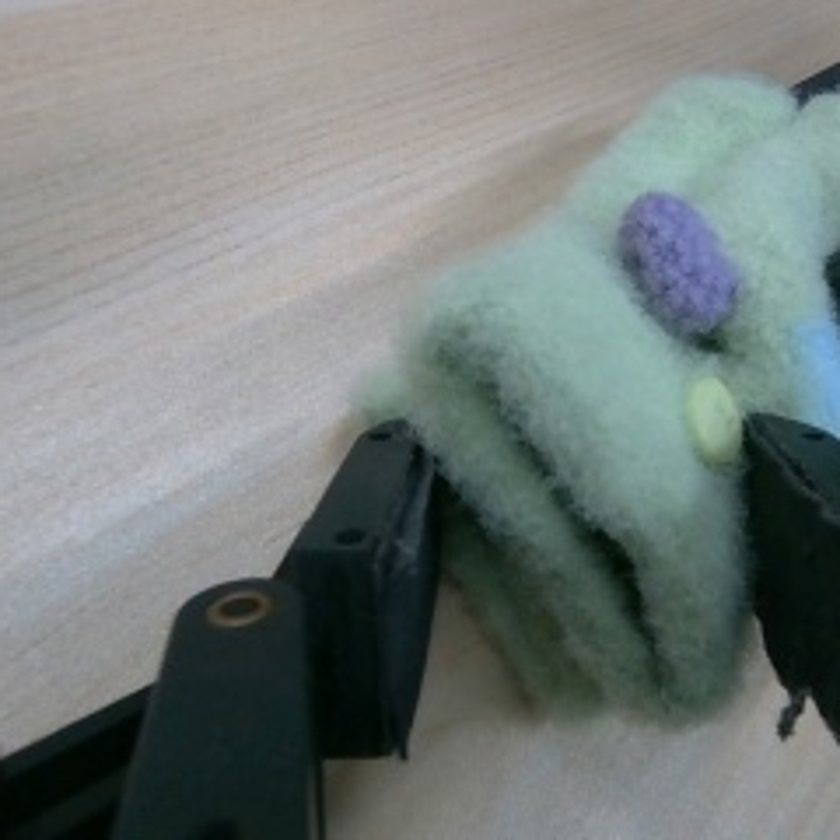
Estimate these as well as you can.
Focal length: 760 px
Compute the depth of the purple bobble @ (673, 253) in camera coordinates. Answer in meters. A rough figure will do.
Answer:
0.10
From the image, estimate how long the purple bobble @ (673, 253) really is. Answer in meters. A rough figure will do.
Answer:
0.02
